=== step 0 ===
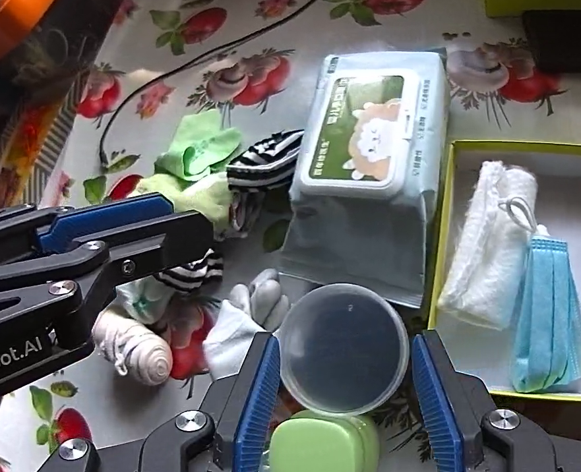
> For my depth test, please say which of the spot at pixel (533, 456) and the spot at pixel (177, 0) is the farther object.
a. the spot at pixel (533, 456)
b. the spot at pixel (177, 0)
b. the spot at pixel (177, 0)
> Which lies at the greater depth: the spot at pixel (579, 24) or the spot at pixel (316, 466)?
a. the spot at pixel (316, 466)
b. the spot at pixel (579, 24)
b. the spot at pixel (579, 24)
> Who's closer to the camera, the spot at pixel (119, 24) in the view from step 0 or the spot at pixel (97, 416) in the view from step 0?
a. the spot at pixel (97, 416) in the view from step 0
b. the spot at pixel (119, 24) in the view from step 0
a. the spot at pixel (97, 416) in the view from step 0
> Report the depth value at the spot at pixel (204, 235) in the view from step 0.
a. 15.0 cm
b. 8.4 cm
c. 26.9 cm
a. 15.0 cm
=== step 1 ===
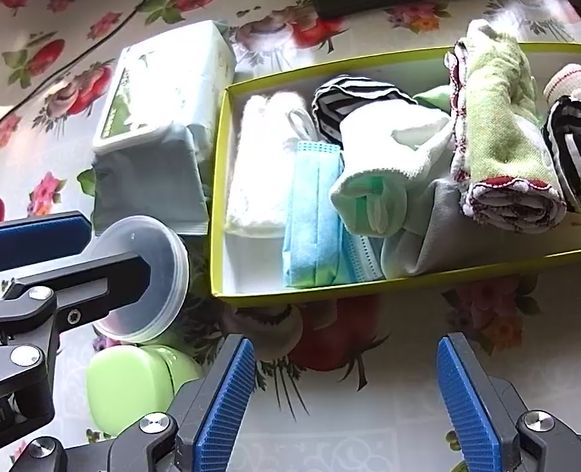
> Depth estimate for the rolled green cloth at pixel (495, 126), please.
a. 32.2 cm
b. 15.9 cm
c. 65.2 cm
b. 15.9 cm
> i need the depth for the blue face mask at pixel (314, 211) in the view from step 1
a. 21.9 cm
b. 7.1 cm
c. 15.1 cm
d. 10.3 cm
a. 21.9 cm
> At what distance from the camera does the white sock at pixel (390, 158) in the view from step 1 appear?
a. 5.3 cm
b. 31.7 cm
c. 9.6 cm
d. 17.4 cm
d. 17.4 cm
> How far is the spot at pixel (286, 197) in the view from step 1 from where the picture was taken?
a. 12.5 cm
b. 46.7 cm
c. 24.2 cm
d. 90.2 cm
c. 24.2 cm
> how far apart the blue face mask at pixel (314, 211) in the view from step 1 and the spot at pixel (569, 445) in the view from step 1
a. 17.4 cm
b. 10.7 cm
a. 17.4 cm
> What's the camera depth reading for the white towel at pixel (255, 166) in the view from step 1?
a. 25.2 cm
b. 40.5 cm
a. 25.2 cm
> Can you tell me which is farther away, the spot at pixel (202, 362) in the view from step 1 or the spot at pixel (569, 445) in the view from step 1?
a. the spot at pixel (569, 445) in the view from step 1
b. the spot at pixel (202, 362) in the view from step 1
b. the spot at pixel (202, 362) in the view from step 1
